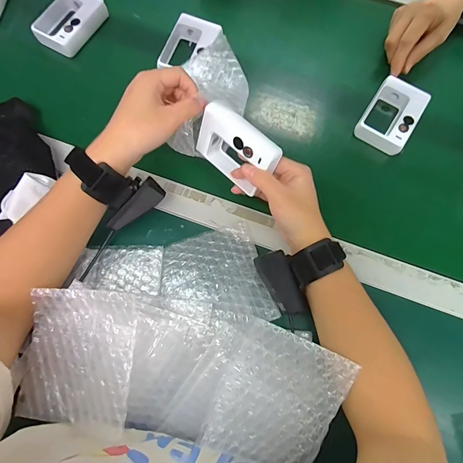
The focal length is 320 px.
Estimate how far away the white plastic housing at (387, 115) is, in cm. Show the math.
Edges: (409, 84), (373, 147)
Physical size ≈ 10.0 cm
Size in pixels = √((409 - 373)² + (147 - 84)²) = 73 px
Depth = focal length · physical size / size in pixels = 320 · 10.0 / 73 = 43.8 cm
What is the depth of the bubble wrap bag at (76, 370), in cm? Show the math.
Edges: (77, 282), (77, 426)
Physical size ≈ 13.6 cm
Size in pixels = 426 - 282 = 144 px
Depth = focal length · physical size / size in pixels = 320 · 13.6 / 144 = 30.2 cm
